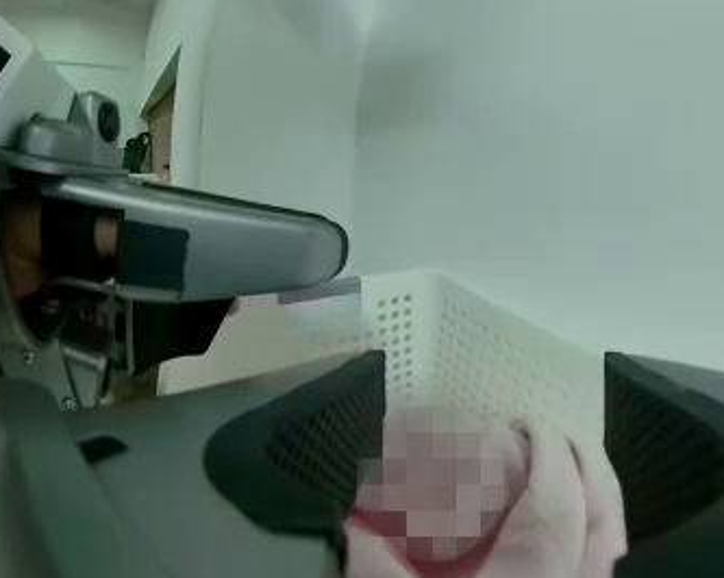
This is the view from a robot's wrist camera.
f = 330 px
Give me the range from the camera to point (609, 105). Roughly is fine.

Its depth is about 0.19 m.

Is point (718, 181) nearer to the point the photo was taken from than point (505, 118)?

yes

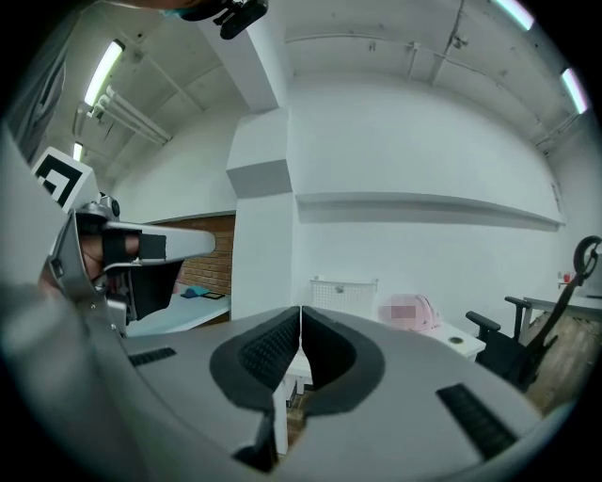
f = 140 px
Give me the range from the camera to point (307, 179). Roughly is fine.

Its depth is about 0.86 m.

Is point (204, 136) nearer to the point the photo was taken from than point (322, 246)?

no

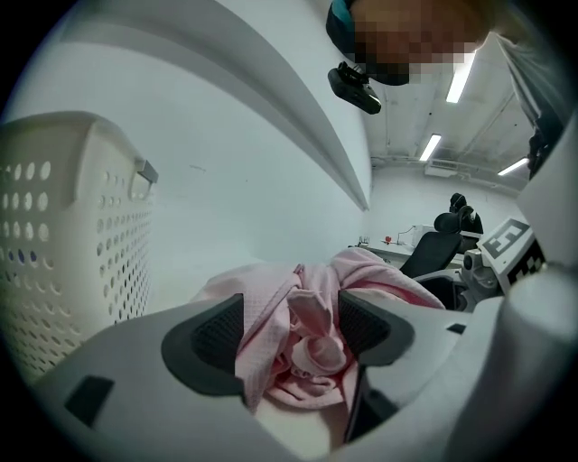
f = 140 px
Give me the range from the camera to point (263, 237). Roughly is fine.

Its depth is about 0.55 m.

Is point (274, 180) nearer to the point the photo was taken from than point (217, 198)?

no

